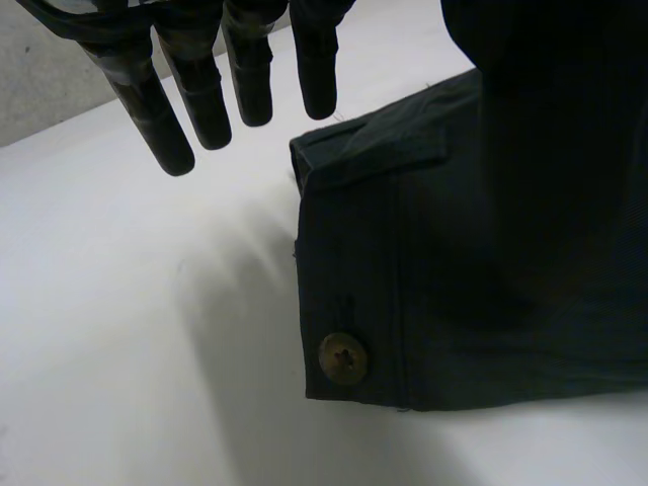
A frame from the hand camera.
Of the point at (172,195) and the point at (114,470), the camera is closer to the point at (114,470).
Of the point at (206,193) and the point at (22,406), the one in front from the camera's view is the point at (22,406).
Looking through the camera, the point at (44,173) is about 49.7 centimetres away.
The point at (195,216) sits 37.2 centimetres from the camera.
The depth of the point at (115,103) is 61.2 centimetres.
